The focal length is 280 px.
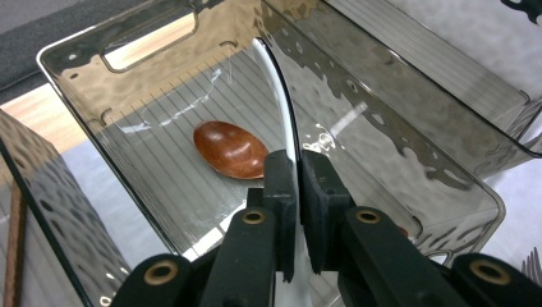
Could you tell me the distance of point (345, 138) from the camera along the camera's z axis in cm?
24.0

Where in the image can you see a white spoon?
(281, 101)

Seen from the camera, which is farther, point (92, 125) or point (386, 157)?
point (386, 157)

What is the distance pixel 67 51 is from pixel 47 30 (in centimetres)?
129.7

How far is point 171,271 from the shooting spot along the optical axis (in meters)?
0.056

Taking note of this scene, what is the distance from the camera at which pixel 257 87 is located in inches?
10.49

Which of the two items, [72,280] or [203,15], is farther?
[203,15]

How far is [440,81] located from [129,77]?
29.9cm

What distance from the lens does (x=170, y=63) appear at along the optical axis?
256 millimetres

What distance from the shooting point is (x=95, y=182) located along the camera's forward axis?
218 mm

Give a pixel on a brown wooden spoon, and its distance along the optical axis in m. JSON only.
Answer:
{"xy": [230, 149], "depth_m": 0.215}

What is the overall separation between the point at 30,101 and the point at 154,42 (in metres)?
0.126

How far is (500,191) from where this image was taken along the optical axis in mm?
239

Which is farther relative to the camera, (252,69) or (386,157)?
(252,69)

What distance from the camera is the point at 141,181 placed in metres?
0.221

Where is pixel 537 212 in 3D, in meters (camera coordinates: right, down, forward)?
(0.227, 0.051, 0.233)

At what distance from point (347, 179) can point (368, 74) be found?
3.43 inches

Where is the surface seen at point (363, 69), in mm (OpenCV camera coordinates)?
(76, -67, 222)

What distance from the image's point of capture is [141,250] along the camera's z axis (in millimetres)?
200
